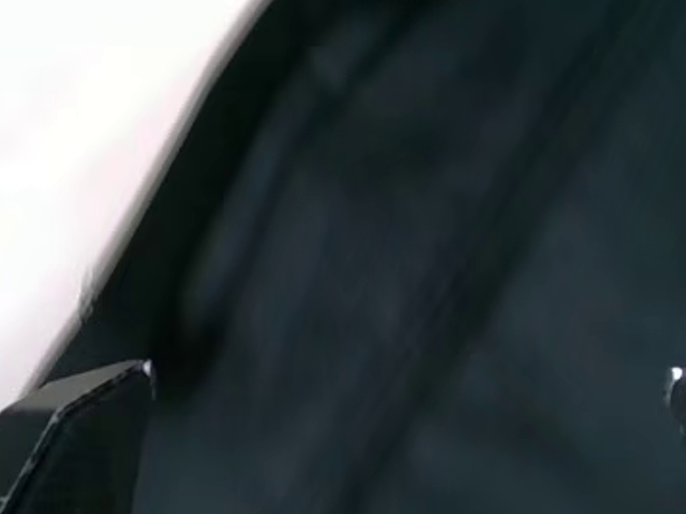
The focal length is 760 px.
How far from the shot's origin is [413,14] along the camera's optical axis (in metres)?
0.216

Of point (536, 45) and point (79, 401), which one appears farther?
point (536, 45)

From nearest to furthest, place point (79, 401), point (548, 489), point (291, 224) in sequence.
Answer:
point (79, 401)
point (548, 489)
point (291, 224)

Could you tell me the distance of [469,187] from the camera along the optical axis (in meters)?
0.183

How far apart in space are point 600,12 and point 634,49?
16 millimetres

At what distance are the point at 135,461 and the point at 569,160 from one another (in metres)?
0.128

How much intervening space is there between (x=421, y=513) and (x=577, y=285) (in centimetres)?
5.9

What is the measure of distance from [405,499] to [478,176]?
79 mm

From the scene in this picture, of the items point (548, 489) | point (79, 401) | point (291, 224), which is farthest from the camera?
point (291, 224)

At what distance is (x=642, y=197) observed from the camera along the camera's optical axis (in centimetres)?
17.1

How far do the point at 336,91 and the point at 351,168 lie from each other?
1.07 inches

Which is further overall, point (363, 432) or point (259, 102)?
point (259, 102)

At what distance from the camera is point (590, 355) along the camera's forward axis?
0.155m

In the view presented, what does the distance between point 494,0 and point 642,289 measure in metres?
0.095

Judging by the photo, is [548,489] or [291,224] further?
[291,224]

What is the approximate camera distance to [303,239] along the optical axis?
0.605 feet

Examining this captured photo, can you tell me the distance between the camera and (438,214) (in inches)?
7.11

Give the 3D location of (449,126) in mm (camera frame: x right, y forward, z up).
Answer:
(27, 194, 33)

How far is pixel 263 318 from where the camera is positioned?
18.0 centimetres

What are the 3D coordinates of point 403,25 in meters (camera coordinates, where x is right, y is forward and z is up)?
(0.017, 0.215, 0.063)

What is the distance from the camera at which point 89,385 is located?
0.083 metres

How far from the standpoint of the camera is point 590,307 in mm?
161

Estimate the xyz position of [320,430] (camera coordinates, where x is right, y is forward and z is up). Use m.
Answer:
(-0.005, 0.163, -0.038)
